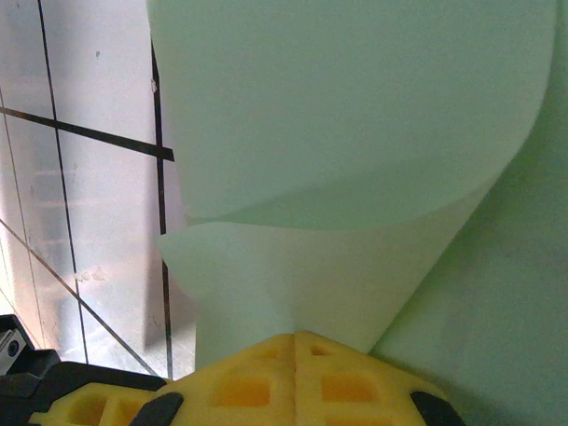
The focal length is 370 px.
Prompt: Range to point 42,281? (Unit: cm)
Response: 26.8 cm

Prompt: Range to point 496,303? (Unit: cm)
Response: 6.0 cm

Prompt: Range to point 473,297? (Unit: cm)
Response: 6.3 cm

